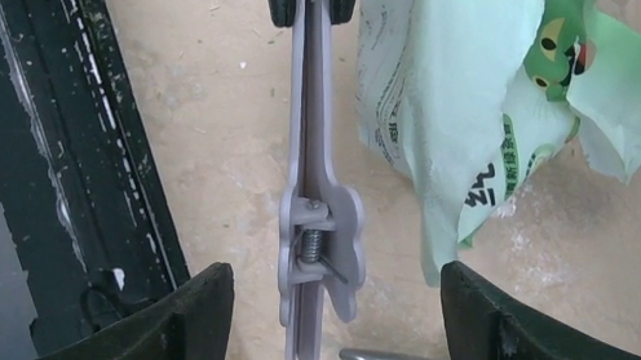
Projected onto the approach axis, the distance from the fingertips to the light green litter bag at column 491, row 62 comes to 14 centimetres.
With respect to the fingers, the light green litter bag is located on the right.
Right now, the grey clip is 2 centimetres from the gripper tips.
